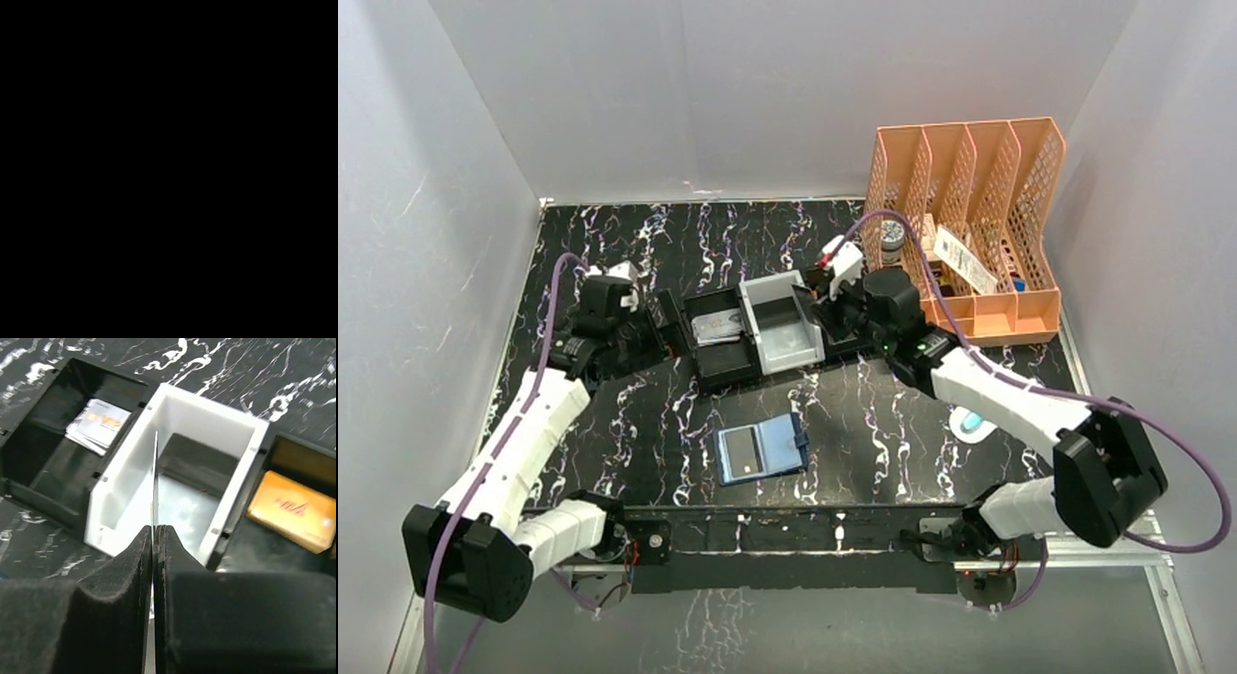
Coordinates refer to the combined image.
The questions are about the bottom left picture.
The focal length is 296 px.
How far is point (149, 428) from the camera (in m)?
0.305
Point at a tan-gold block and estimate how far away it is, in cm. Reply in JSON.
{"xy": [296, 511], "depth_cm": 31.7}
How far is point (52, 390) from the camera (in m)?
0.328
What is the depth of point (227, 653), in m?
0.029
